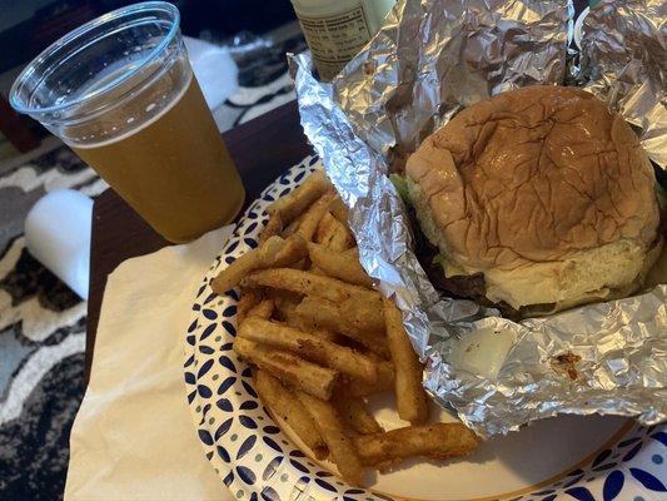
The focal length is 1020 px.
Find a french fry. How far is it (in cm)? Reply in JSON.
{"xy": [309, 347], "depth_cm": 48.4}
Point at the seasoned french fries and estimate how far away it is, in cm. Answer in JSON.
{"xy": [329, 340], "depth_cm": 49.1}
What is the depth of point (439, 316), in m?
0.452
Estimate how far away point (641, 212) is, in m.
0.439
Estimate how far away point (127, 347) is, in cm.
56.6
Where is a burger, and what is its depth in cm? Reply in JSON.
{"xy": [534, 203], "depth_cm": 43.9}
